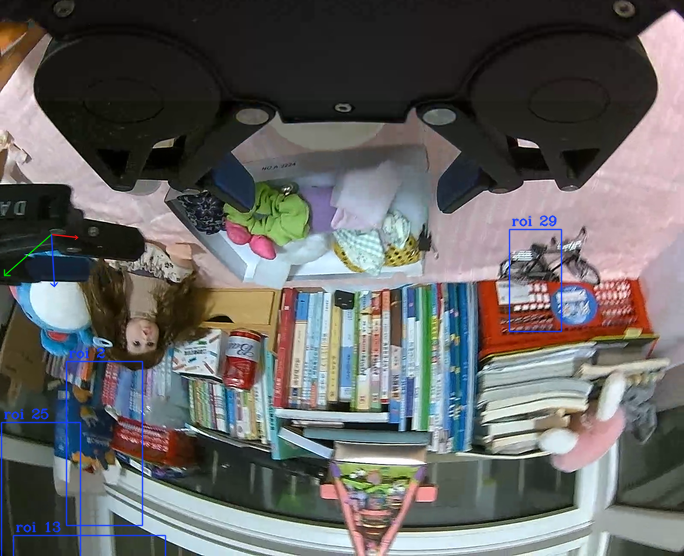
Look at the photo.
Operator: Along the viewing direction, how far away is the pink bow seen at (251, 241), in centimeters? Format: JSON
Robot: {"answer_cm": 34.3}
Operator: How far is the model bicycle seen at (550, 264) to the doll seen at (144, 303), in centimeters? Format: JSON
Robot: {"answer_cm": 68.4}
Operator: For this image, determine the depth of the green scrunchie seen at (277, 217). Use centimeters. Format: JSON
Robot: {"answer_cm": 32.7}
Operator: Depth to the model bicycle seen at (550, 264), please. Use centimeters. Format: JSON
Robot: {"answer_cm": 43.2}
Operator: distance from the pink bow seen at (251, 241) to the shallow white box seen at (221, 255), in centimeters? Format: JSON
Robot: {"answer_cm": 14.1}
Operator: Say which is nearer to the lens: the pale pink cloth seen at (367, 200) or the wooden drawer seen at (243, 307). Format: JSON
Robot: {"answer": "pale pink cloth"}
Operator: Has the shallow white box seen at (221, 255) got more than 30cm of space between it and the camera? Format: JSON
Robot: {"answer": true}
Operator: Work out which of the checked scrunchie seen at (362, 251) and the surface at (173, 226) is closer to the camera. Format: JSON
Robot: {"answer": "checked scrunchie seen at (362, 251)"}
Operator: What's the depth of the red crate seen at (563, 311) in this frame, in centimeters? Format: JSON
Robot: {"answer_cm": 46.1}
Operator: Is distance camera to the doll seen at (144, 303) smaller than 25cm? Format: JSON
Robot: {"answer": false}
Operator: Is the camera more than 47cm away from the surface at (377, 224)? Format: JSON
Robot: {"answer": false}
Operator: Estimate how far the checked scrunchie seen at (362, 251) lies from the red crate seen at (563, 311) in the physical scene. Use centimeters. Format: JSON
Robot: {"answer_cm": 38.7}
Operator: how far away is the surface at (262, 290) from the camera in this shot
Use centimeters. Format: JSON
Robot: {"answer_cm": 61.7}
